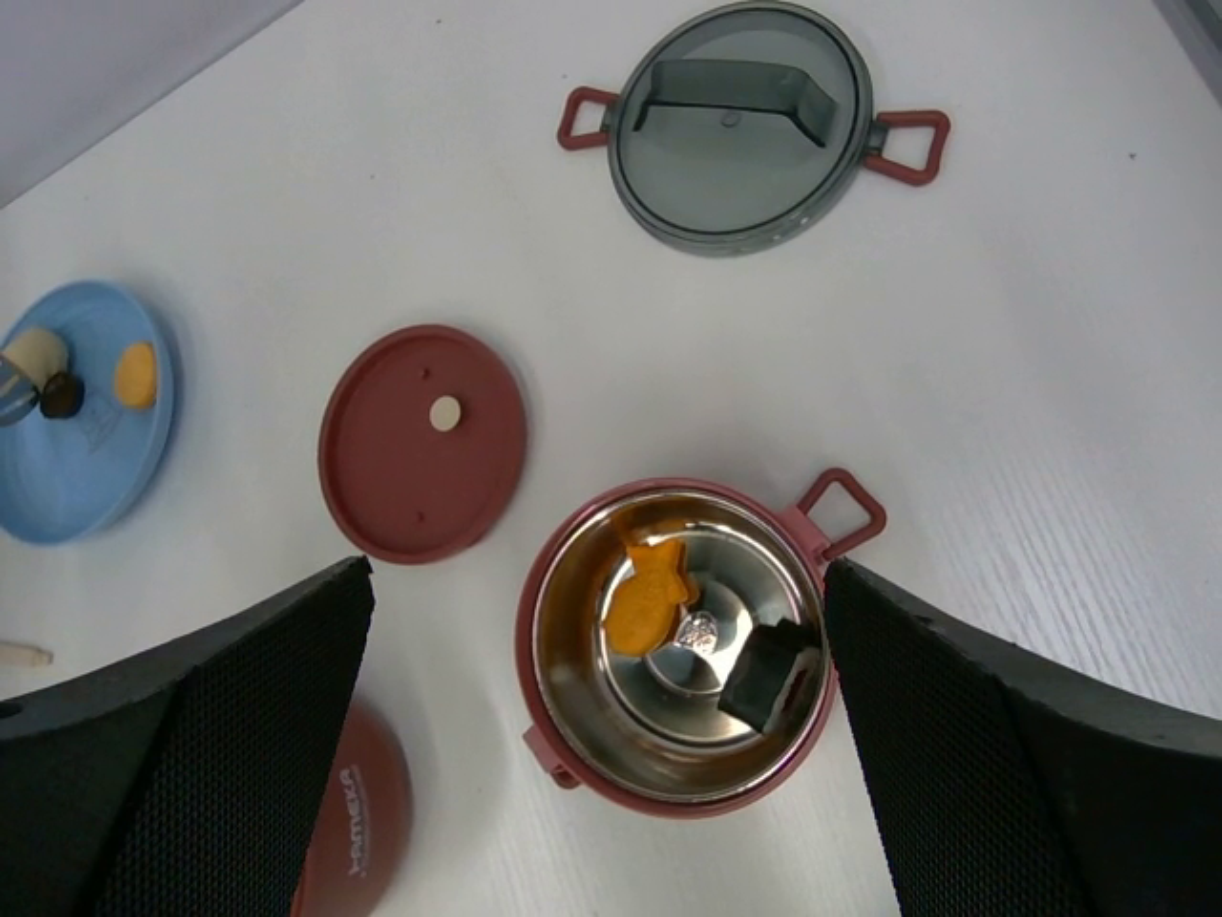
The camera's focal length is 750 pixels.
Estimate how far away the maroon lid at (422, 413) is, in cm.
45.3
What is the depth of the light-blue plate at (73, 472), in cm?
57.1
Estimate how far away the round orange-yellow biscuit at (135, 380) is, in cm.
56.0
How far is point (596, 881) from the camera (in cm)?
38.2
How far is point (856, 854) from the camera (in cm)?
34.2
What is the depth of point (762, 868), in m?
0.355
